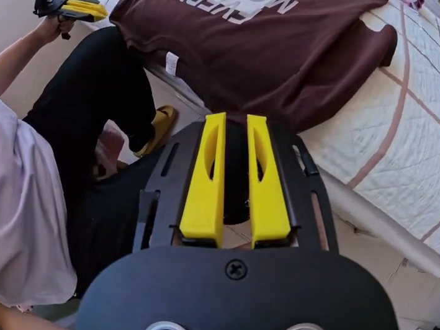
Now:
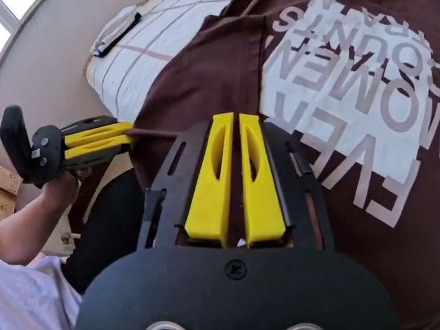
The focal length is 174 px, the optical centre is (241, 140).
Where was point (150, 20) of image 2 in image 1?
out of view
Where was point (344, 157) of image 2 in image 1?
[222, 6]
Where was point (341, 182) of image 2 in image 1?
[217, 12]
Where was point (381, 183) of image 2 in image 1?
[236, 13]
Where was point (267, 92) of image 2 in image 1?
out of view
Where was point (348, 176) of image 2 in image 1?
[221, 10]
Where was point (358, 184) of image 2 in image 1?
[225, 13]
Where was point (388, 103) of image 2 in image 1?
out of view
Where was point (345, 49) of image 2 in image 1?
out of view
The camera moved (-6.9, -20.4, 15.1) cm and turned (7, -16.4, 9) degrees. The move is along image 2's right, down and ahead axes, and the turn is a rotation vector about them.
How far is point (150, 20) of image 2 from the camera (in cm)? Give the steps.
Match in image 1: out of view, so can't triangulate
Depth ≈ 44.5 cm
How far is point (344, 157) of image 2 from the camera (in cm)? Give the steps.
Match in image 1: (222, 6)
Lens distortion: too large to triangulate
Depth ≈ 11.7 cm
